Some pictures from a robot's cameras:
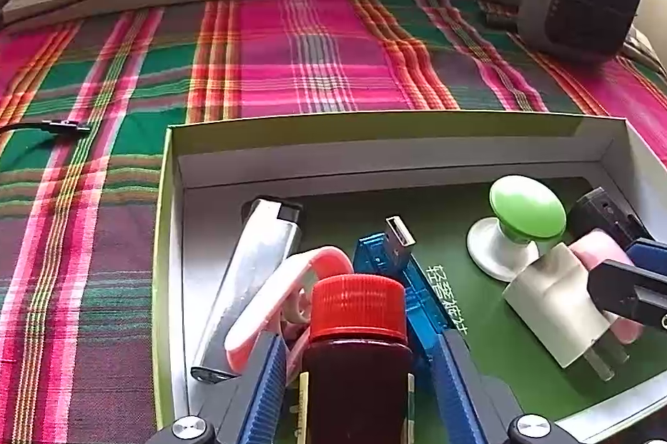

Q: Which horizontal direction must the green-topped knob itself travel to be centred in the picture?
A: Left.
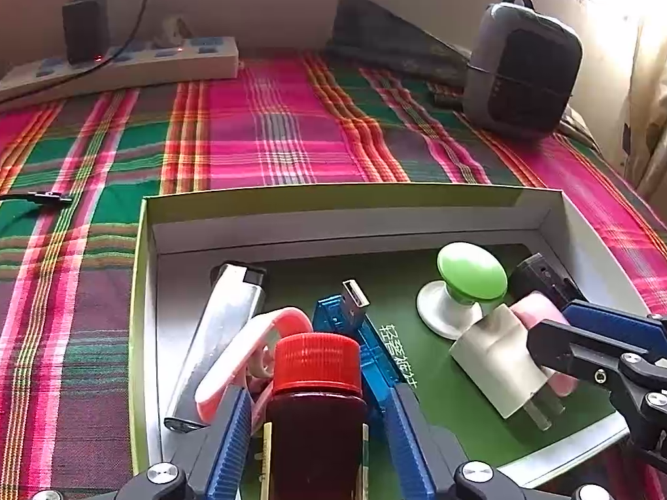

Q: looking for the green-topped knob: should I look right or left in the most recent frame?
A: Right.
